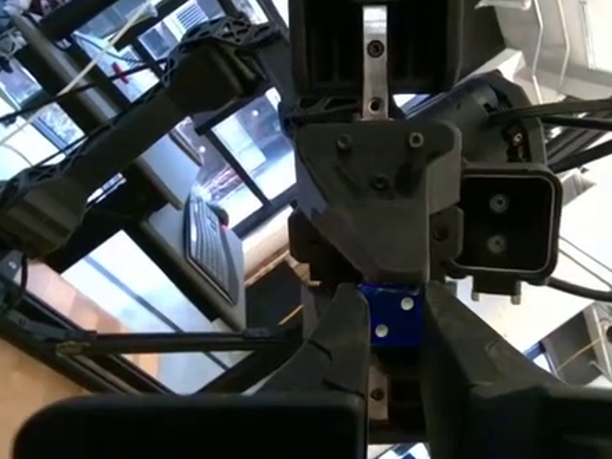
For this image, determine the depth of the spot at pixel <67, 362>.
Around 58.6 cm.
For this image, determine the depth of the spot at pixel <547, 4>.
Around 267.8 cm.
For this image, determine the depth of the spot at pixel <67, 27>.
Around 90.7 cm.
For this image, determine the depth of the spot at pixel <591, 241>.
Around 329.9 cm.
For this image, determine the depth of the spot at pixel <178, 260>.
Around 100.8 cm.
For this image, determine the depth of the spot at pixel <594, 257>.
Around 323.6 cm.
